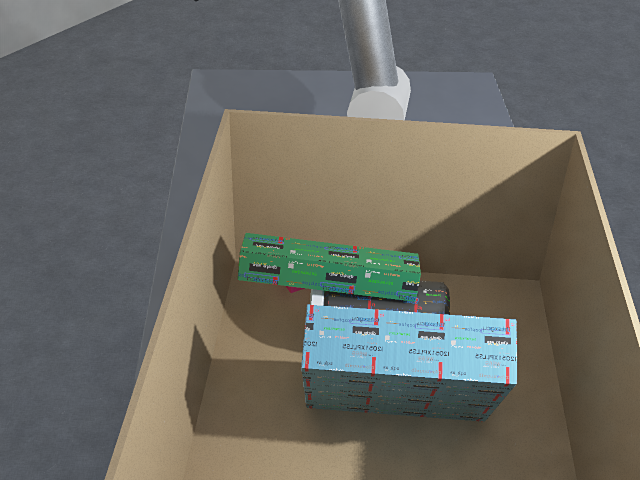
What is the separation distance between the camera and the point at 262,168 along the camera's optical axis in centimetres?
101.3

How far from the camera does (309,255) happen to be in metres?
0.912

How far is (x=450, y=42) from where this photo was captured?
11.187ft

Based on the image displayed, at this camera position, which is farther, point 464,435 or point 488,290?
point 488,290

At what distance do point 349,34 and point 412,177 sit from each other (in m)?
0.217

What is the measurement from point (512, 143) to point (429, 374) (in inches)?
13.10

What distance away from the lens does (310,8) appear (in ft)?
11.905

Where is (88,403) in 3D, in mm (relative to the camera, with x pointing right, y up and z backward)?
(-519, -367, -1921)

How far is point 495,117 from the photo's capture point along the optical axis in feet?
4.623

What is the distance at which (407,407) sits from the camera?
0.872m

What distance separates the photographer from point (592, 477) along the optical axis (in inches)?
31.48

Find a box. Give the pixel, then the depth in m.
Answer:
(407, 362), 0.759 m

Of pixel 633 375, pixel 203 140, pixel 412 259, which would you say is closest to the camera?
pixel 633 375

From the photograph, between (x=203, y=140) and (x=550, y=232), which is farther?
(x=203, y=140)

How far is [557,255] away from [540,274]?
0.086 meters

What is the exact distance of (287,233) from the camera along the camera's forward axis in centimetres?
107.1

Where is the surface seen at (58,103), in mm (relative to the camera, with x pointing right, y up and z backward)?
(-901, 470, -2952)
